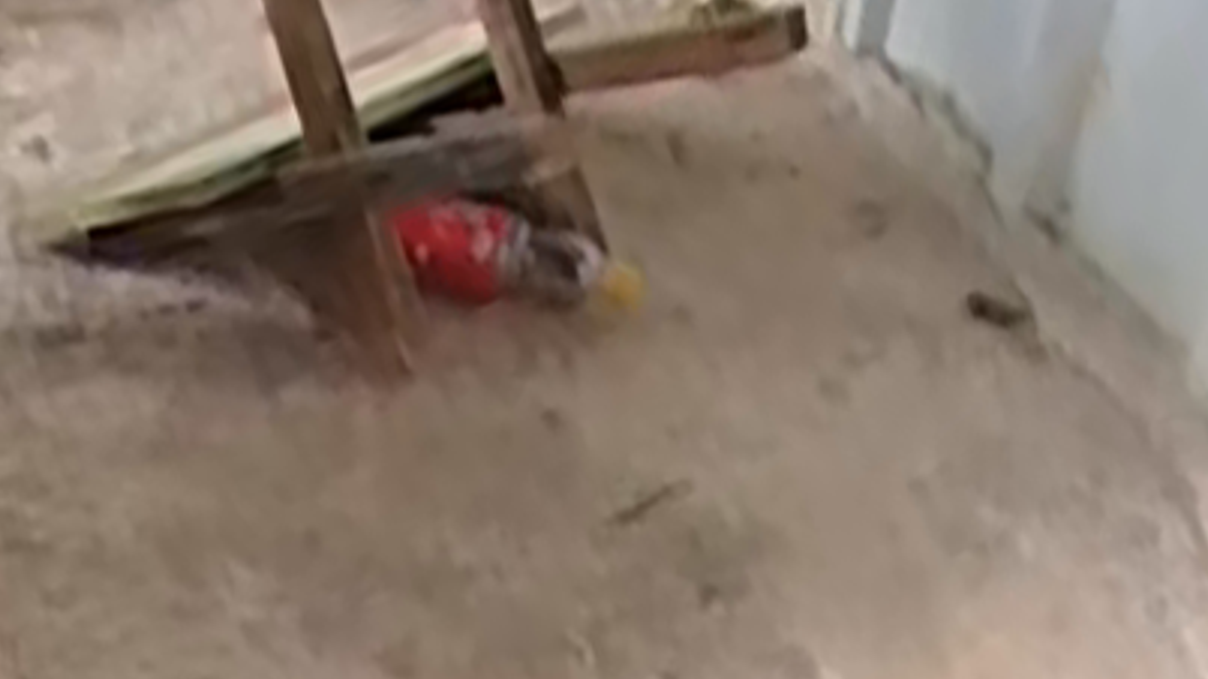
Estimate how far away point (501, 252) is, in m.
1.412
